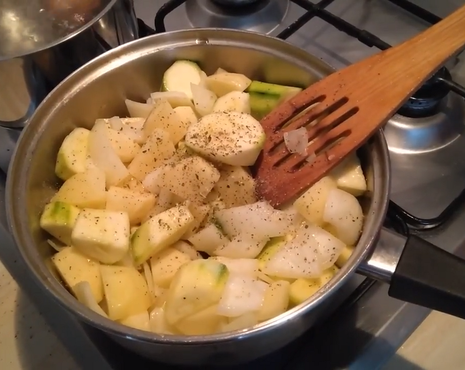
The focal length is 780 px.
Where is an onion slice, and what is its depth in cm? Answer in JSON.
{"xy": [297, 141], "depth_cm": 46.1}
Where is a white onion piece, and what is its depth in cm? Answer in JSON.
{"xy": [254, 221], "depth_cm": 44.5}
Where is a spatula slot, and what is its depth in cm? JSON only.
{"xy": [316, 114], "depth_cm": 46.4}
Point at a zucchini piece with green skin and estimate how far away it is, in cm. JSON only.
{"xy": [195, 288], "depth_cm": 41.4}
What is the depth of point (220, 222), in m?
0.46
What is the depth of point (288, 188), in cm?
46.2
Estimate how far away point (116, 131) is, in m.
0.50
